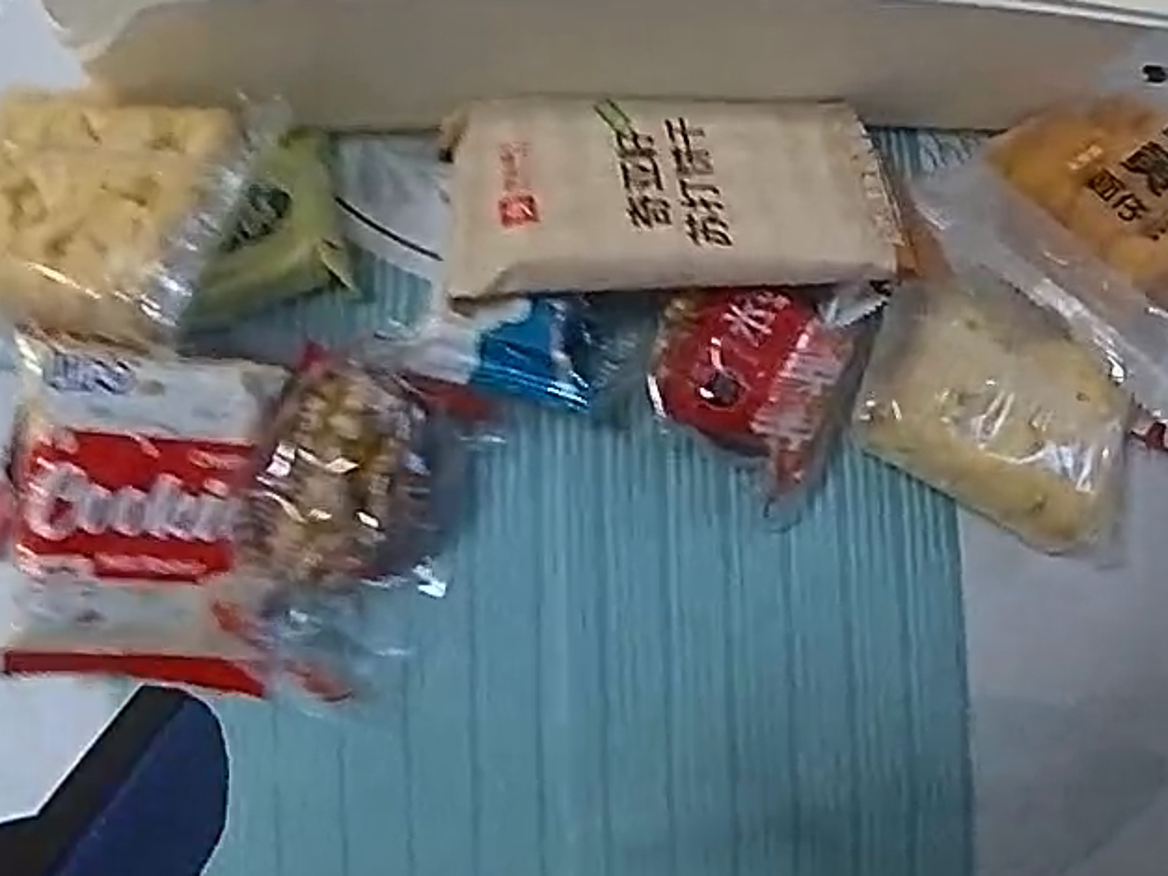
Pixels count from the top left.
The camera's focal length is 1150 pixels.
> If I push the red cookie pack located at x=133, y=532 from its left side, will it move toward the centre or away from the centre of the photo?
toward the centre
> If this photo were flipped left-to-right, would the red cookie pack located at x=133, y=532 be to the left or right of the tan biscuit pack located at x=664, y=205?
right
